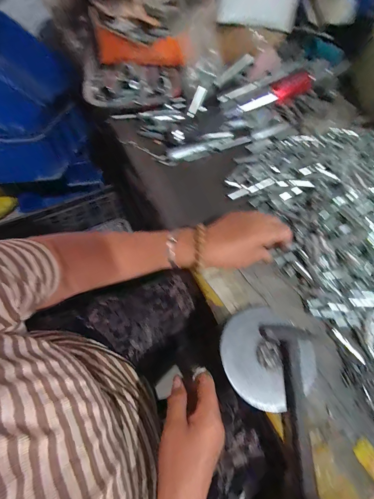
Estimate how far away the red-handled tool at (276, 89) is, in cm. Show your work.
Edges: (240, 109), (312, 77)
Actual size across the view ≈ 15.5 cm
Size in pixels = √((312 - 240)² + (109 - 77)²) = 79 px
Focal length ≈ 240 px
Distance from the camera = focal length × actual size / size in pixels = 240 × 15.5 / 79 = 47.1 cm
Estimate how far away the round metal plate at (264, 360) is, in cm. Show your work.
Edges: (268, 306), (268, 412)
Actual size across the view ≈ 14.4 cm
Size in pixels = 412 - 306 = 106 px
Distance from the camera = focal length × actual size / size in pixels = 240 × 14.4 / 106 = 32.6 cm
